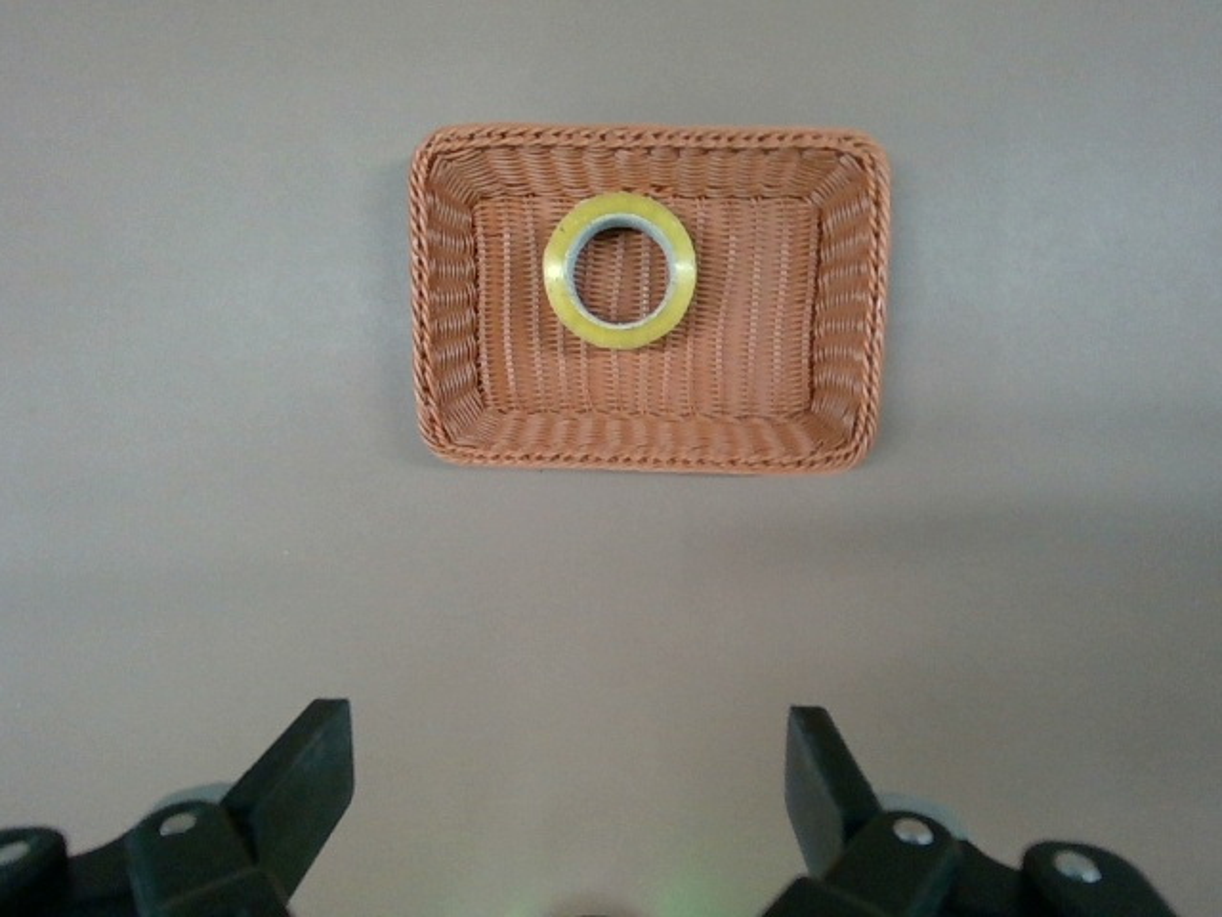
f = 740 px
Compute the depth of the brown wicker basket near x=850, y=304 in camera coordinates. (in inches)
The depth is 21.8 in.

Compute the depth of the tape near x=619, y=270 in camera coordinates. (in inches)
The depth is 23.4 in.

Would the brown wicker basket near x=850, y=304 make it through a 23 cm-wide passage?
nope

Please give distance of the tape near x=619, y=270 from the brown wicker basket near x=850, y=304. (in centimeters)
roughly 18.1 cm

